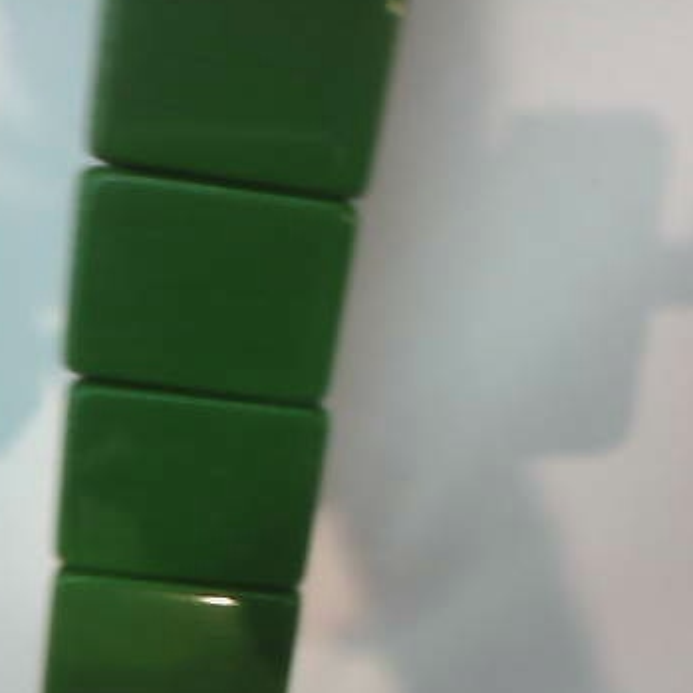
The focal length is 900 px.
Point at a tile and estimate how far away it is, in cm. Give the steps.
Pixel: (207, 284)
Opposite edges: (74, 269), (340, 307)
Span in the image = √((340 - 74)² + (307 - 269)²) = 269 px
Actual span ≈ 4.2 cm
Distance from the camera = focal length × actual span / span in the image = 900 × 4.2 / 269 = 14.1 cm
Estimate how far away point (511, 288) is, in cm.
18.5
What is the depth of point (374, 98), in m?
0.134
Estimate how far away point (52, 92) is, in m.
0.175
